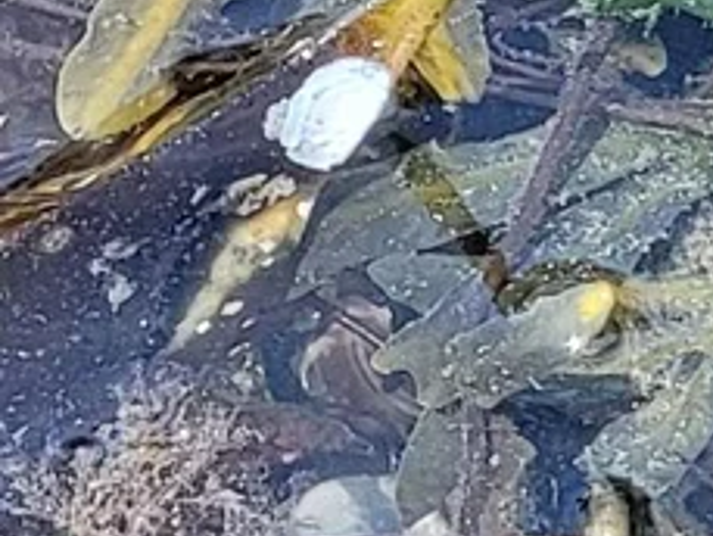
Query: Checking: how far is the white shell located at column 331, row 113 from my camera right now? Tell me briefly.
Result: 0.333 meters or so.
